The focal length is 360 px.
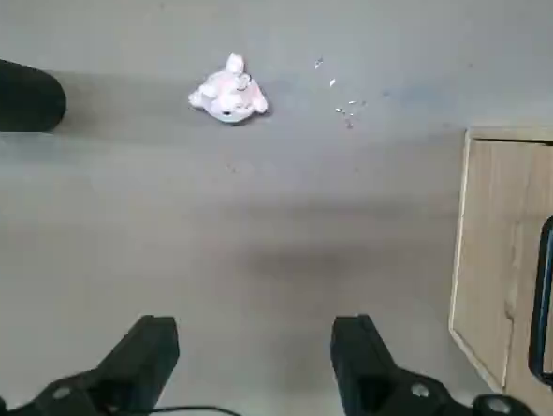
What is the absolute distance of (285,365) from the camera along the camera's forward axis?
63.2cm

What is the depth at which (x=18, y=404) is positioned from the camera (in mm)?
667

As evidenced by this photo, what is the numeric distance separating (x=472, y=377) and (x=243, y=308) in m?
0.418

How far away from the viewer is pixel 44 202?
59.7 cm

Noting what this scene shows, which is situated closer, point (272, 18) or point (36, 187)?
point (272, 18)

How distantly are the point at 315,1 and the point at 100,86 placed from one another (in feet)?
1.141

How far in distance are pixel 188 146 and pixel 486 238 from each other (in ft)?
1.490

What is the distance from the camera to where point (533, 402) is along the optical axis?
0.386m

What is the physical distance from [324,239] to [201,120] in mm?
269

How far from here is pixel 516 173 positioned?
1.378ft

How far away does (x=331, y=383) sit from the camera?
2.077ft

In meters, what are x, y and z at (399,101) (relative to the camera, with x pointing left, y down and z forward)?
(-0.184, -0.159, 0.540)

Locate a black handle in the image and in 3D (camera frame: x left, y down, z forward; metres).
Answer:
(542, 295), at (-0.244, 0.081, 0.326)

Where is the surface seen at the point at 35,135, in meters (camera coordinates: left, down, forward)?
(0.384, -0.116, 0.577)

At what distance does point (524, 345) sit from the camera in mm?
402

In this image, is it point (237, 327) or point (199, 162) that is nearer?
point (199, 162)

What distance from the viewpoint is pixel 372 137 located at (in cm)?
55.2
